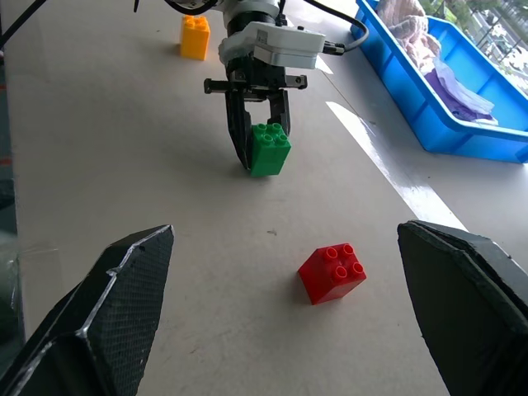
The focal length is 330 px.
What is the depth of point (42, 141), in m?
0.261
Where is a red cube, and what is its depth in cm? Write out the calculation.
Position in the image: (331, 271)
Edges: (303, 284), (358, 260)
Span in the image = √((358 − 303)² + (284 − 260)²) = 60 px
Actual span ≈ 4.5 cm
Distance = focal length × actual span / span in the image = 330 × 4.5 / 60 = 24.8 cm
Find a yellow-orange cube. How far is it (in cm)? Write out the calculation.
Position in the image: (195, 37)
Edges: (181, 35), (209, 39)
Span in the image = √((209 − 181)² + (39 − 35)²) = 28 px
Actual span ≈ 3.1 cm
Distance = focal length × actual span / span in the image = 330 × 3.1 / 28 = 36.5 cm
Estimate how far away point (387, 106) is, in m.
0.485
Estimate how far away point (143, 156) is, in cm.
28.3
